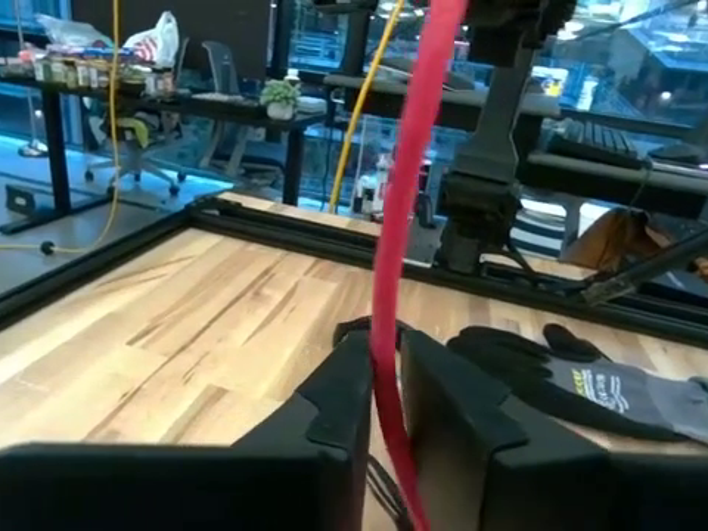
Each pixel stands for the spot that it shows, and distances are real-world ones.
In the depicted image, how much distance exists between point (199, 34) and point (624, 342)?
3064mm

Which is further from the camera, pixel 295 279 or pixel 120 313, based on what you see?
pixel 295 279

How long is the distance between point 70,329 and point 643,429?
474mm

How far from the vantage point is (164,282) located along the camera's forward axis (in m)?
0.49

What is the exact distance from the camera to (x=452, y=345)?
43.9 cm

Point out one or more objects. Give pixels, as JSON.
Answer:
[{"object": "red cord", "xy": [400, 221]}]

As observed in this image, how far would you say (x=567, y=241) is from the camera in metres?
1.47

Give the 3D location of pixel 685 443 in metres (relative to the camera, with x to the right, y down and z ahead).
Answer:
(0.258, 0.139, 0.382)

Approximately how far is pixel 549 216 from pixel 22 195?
2.72 metres

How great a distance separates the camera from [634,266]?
0.54m

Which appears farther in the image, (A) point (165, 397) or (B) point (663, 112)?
(B) point (663, 112)

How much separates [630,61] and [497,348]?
11.149ft

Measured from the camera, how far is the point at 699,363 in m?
0.51

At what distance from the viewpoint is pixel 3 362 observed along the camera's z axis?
0.34 metres

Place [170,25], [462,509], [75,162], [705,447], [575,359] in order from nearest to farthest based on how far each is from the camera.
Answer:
[462,509]
[705,447]
[575,359]
[170,25]
[75,162]

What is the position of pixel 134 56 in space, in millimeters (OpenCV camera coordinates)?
(-1002, -953, 2125)

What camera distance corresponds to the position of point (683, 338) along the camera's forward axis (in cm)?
54.6

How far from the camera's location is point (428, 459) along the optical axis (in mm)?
79
